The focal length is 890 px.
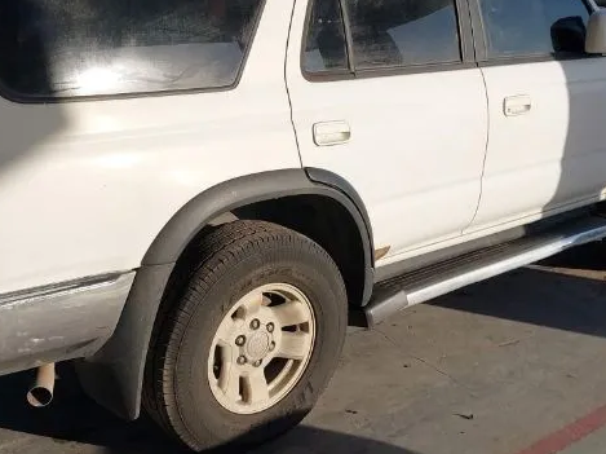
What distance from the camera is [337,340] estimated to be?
3443mm

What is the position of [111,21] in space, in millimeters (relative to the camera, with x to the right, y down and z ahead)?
(-588, -632, 2705)

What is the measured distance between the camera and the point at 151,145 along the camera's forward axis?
275 centimetres

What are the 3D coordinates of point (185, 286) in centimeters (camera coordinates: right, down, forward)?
(-39, 20, 296)

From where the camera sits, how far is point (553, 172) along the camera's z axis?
14.1ft

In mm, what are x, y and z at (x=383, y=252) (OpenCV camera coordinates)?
(323, 104, 3643)

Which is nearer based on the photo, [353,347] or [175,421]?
[175,421]

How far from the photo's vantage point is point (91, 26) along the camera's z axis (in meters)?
2.67

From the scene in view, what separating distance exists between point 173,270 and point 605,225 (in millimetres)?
2600

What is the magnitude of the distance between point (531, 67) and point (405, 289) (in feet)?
3.91

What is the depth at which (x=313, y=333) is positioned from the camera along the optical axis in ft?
11.1

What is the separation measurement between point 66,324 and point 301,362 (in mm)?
1024

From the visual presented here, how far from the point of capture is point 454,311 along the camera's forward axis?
4.69 metres

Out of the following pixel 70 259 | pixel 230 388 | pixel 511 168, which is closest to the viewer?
pixel 70 259

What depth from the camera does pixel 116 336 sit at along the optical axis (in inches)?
112

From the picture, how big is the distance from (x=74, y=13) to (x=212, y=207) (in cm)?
75

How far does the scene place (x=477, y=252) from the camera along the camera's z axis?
4166 mm

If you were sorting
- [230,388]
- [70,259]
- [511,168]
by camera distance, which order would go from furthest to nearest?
[511,168] → [230,388] → [70,259]

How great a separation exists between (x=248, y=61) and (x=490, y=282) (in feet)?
8.46

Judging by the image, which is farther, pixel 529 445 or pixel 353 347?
pixel 353 347

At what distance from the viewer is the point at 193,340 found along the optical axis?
9.77 feet

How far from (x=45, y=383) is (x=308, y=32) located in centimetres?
151
